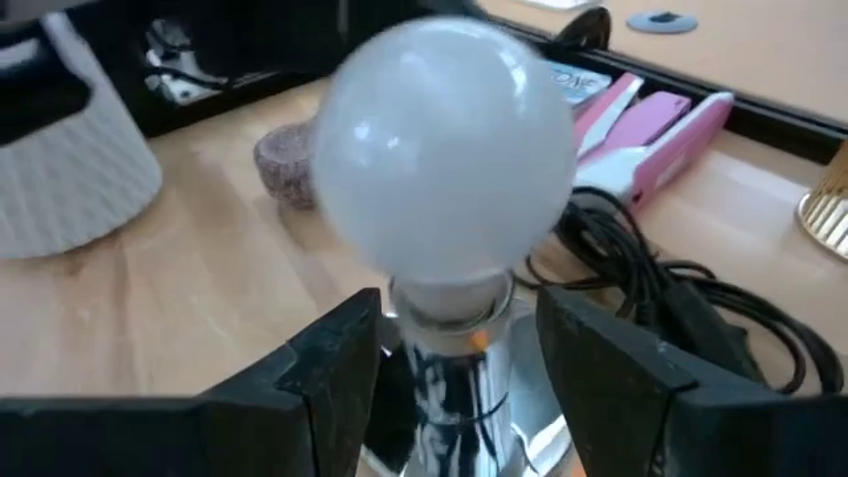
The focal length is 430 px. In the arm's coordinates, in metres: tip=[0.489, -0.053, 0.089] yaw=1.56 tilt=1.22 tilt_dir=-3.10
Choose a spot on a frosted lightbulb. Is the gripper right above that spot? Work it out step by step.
Frosted lightbulb: at (443, 147)
Where the gripper would land: (466, 309)
Gap right in the picture ≈ -0.001 m
Gap up in the picture ≈ -0.006 m (measured in the arm's xy plane; from this camera angle, the point appears above the landing spot)
Picture right, in the arm's axes = (cos(yaw), sin(yaw)) = (cos(1.56), sin(1.56)) = (0.011, 1.000)
Picture up, in the arm's axes = (-sin(yaw), cos(yaw)) = (-1.000, 0.011)
Move = gap right × picture right + gap up × picture up = -0.001 × (0.011, 1.000) + (-0.006) × (-1.000, 0.011) = (0.006, -0.001) m
Target = tip + move = (0.489, -0.053) + (0.006, -0.001) = (0.495, -0.054) m
Length of the move = √(0.006² + (-0.001)²) = 0.006 m
Lined up (within 0.02 m)? 0.006 < 0.02, so yes
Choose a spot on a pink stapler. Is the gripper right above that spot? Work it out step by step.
Pink stapler: at (643, 141)
Where the gripper would land: (466, 309)
Gap right in the picture ≈ 0.117 m
Gap up in the picture ≈ 0.167 m
Picture right, in the arm's axes = (cos(yaw), sin(yaw)) = (cos(1.56), sin(1.56)) = (0.011, 1.000)
Picture up, in the arm's axes = (-sin(yaw), cos(yaw)) = (-1.000, 0.011)
Move = gap right × picture right + gap up × picture up = 0.117 × (0.011, 1.000) + 0.167 × (-1.000, 0.011) = (-0.166, 0.119) m
Target = tip + move = (0.489, -0.053) + (-0.166, 0.119) = (0.323, 0.066) m
Length of the move = √((-0.166)² + 0.119²) = 0.204 m
Lined up (within 0.02 m)? 0.204 ≥ 0.02, so no
